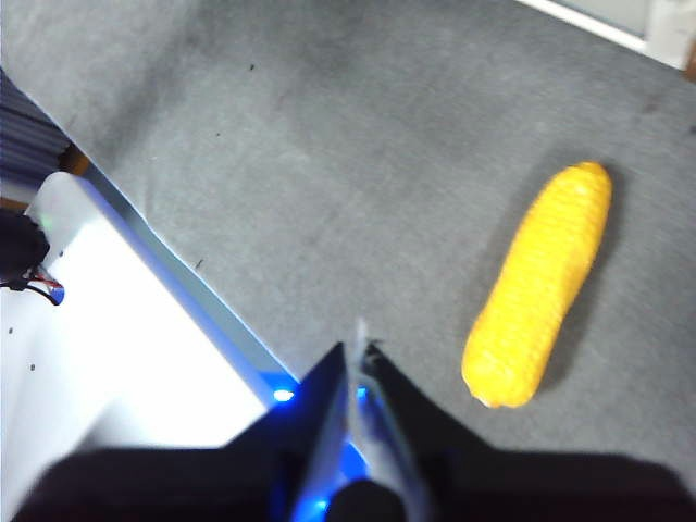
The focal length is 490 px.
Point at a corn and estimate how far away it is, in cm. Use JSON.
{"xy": [555, 245], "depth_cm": 24.6}
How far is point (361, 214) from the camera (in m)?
0.328
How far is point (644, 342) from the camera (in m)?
0.250
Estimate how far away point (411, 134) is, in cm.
32.0
